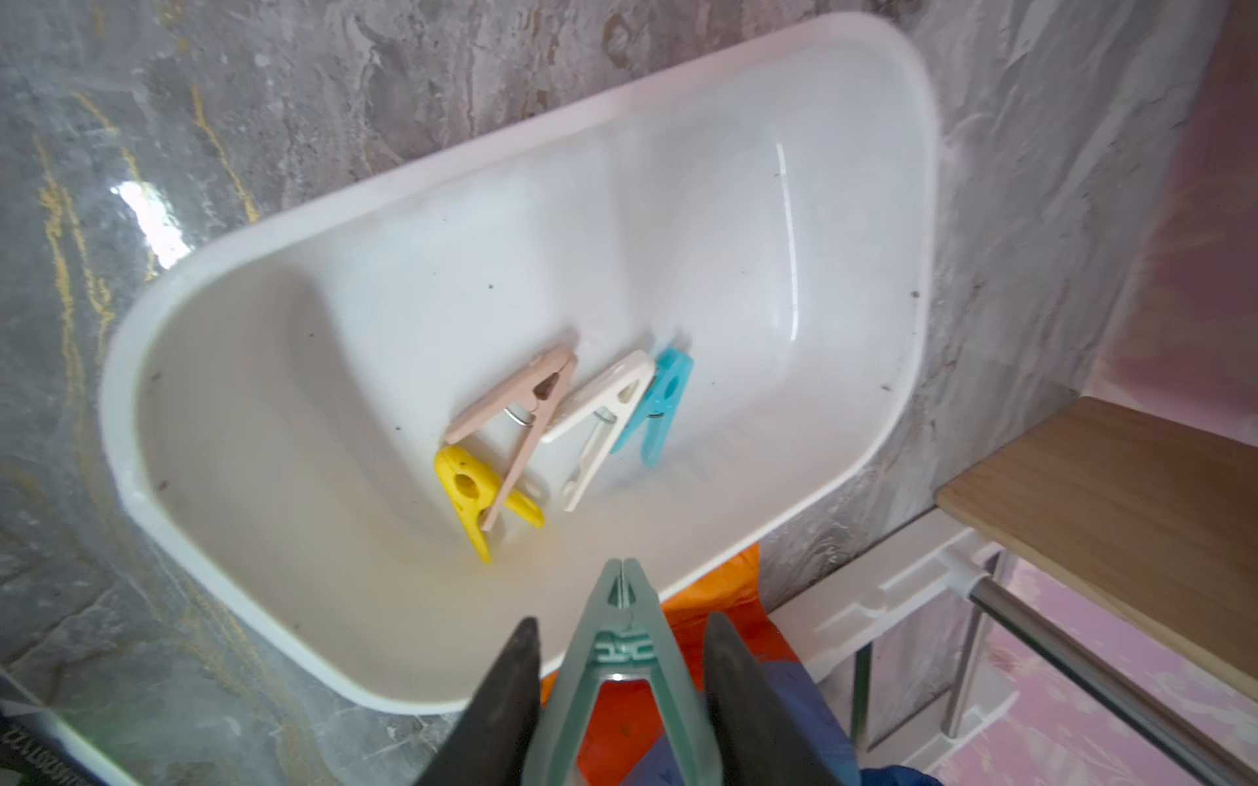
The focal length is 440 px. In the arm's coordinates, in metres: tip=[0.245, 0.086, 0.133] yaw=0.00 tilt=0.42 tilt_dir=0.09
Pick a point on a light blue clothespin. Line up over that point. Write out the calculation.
Light blue clothespin: pixel (675, 364)
Spot straight below the gripper: (518, 410)
Offset right in the image ≈ 0.073 m
Offset up in the image ≈ 0.008 m
Image right, in the arm's axes = (cos(yaw), sin(yaw)) = (cos(0.00), sin(0.00)) = (1.000, 0.000)
Image up, in the arm's axes = (-sin(yaw), cos(yaw)) = (0.000, 1.000)
Move = offset right × image right + offset up × image up = 0.073 × (1.000, 0.000) + 0.008 × (0.000, 1.000) = (0.073, 0.008) m
Goal = tip + move = (0.245, 0.086) + (0.073, 0.008) = (0.318, 0.094) m
Length of the move = √(0.073² + 0.008²) = 0.073 m
Lined up before moving (within 0.02 m)? 0.073 ≥ 0.02, so no
